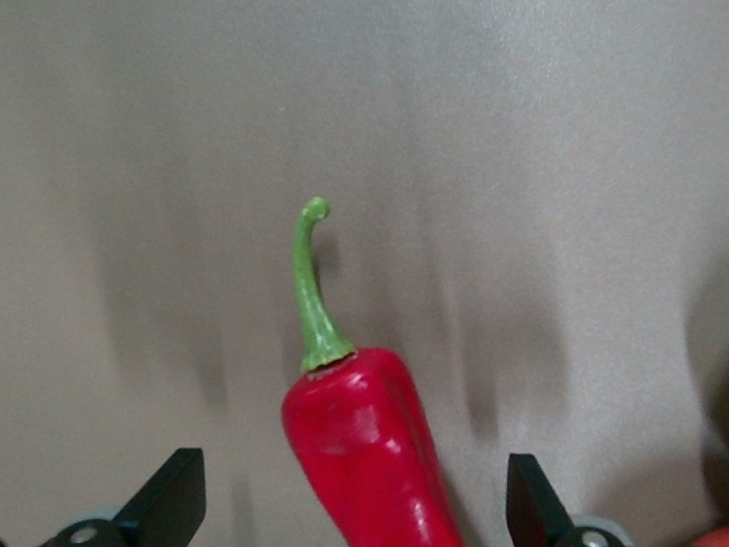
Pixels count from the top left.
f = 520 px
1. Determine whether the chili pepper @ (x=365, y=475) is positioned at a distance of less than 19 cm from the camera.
Yes
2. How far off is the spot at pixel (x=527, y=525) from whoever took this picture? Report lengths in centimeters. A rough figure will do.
12
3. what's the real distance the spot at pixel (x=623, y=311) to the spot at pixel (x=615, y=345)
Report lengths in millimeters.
11
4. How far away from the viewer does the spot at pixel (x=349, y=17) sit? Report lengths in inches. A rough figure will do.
7
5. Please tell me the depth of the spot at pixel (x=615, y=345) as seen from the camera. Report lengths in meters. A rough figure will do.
0.16
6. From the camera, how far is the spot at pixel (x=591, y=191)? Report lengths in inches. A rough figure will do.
6
